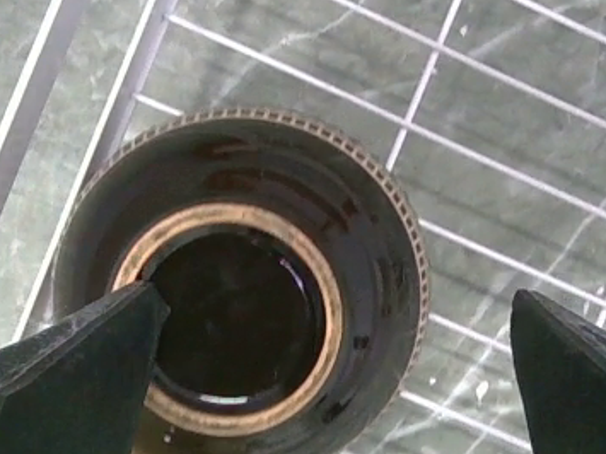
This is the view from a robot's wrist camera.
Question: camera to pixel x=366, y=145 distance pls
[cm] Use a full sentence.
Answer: From the lens, pixel x=366, y=145 is about 26cm away.

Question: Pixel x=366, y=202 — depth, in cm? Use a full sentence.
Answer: From where the picture was taken, pixel x=366, y=202 is about 17cm away.

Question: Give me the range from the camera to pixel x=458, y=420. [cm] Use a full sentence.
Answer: Relative to the camera, pixel x=458, y=420 sits at a depth of 26cm.

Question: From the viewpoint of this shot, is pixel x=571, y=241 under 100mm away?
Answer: No

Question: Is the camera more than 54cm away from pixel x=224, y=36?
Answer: No

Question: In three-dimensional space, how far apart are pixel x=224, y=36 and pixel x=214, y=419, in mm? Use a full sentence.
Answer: Taking depth into account, pixel x=224, y=36 and pixel x=214, y=419 are 149mm apart.

